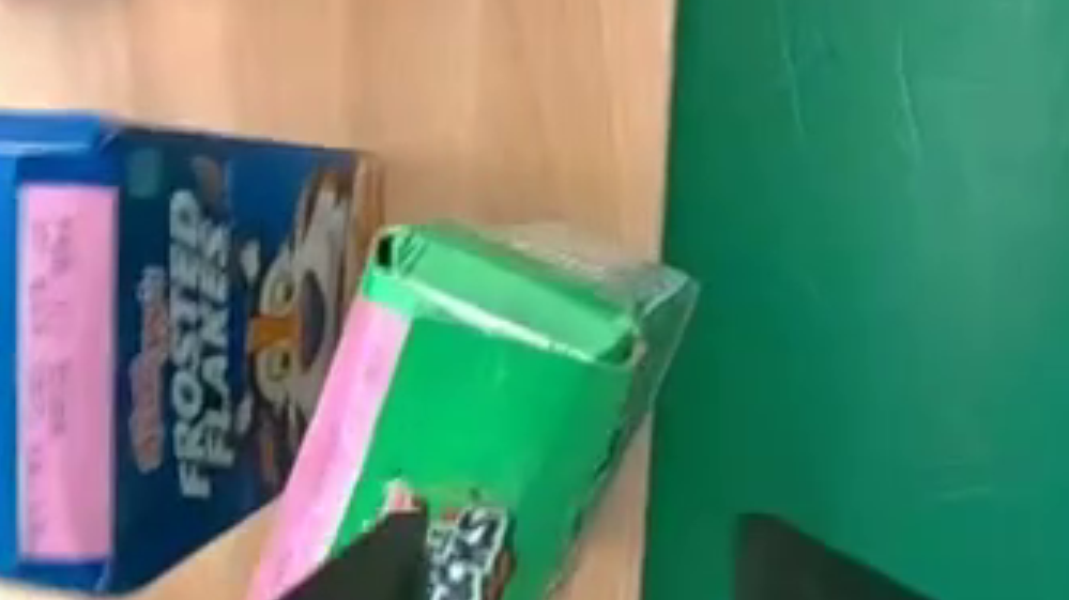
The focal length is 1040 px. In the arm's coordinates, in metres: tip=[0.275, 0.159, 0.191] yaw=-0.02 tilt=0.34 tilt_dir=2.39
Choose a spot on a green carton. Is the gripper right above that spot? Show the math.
Green carton: pixel (512, 332)
Where the gripper would land: (625, 487)
Offset right in the picture ≈ -0.012 m
Offset up in the picture ≈ 0.023 m
Picture right, in the arm's axes = (cos(yaw), sin(yaw)) = (cos(-0.02), sin(-0.02)) = (1.000, -0.020)
Picture up, in the arm's axes = (-sin(yaw), cos(yaw)) = (0.020, 1.000)
Move = offset right * picture right + offset up * picture up = -0.012 * (1.000, -0.020) + 0.023 * (0.020, 1.000) = (-0.012, 0.023) m
Target = tip + move = (0.275, 0.159) + (-0.012, 0.023) = (0.263, 0.182) m
Distance to move = sqrt((-0.012)^2 + 0.023^2) = 0.026 m
Lined up (within 0.02 m)? 0.026 >= 0.02, so no
